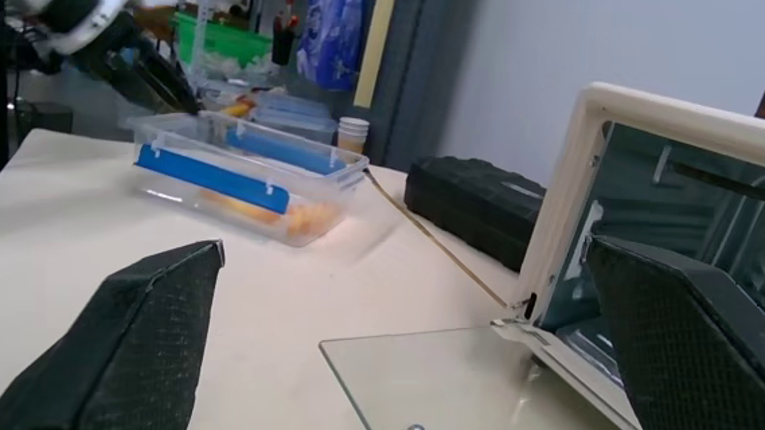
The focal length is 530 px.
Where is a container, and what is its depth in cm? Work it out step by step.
Location: (285, 186)
Edges: (136, 141), (349, 207)
Size in the image = √((349 - 136)² + (207 - 141)²) = 223 px
Physical size ≈ 20.3 cm
Distance = focal length × physical size / size in the image = 530 × 20.3 / 223 = 48.2 cm
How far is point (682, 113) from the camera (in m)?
0.261
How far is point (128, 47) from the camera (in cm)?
45.6
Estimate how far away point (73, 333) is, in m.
0.066
